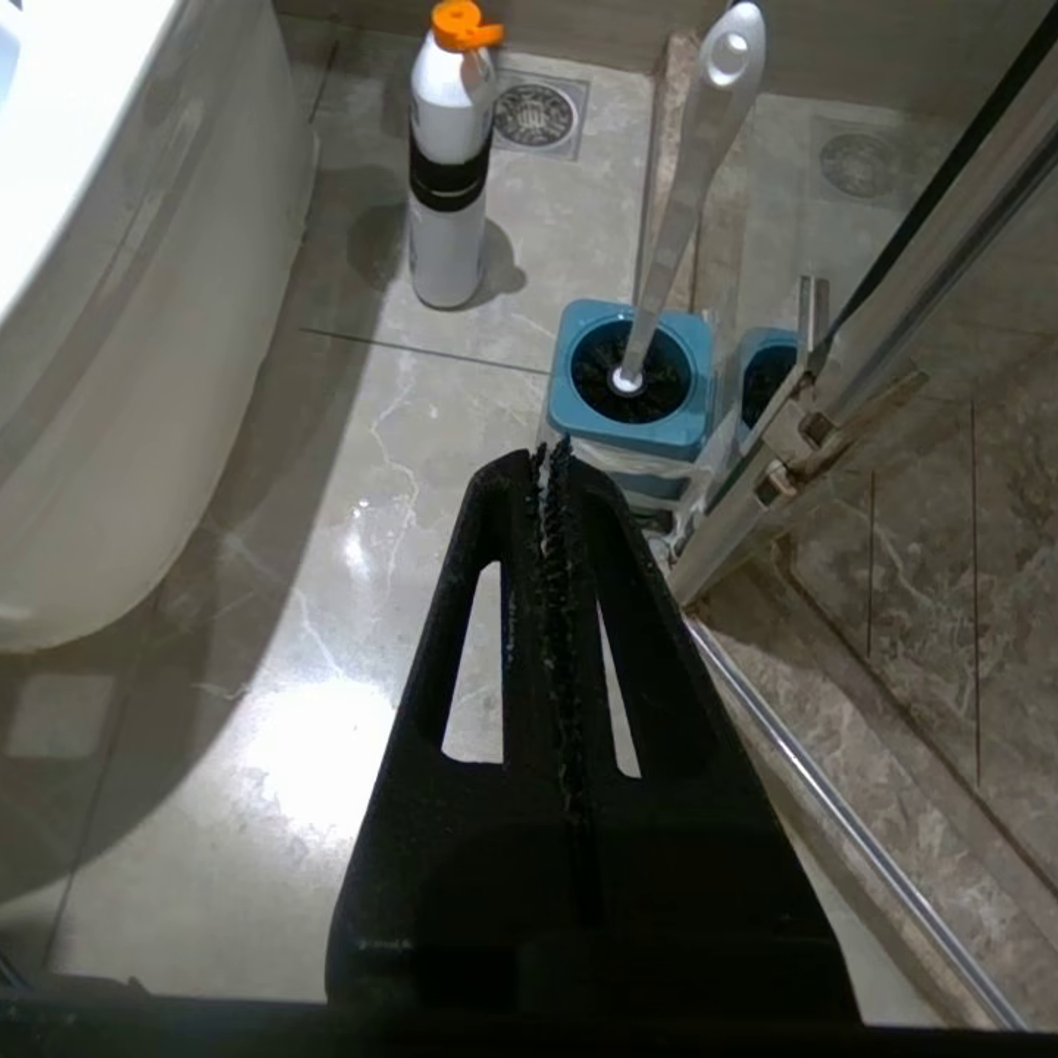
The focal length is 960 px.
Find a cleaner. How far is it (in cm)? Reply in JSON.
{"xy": [450, 112], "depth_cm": 63.4}
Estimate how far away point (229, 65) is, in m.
0.50
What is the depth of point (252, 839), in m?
0.66
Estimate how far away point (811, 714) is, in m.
0.65
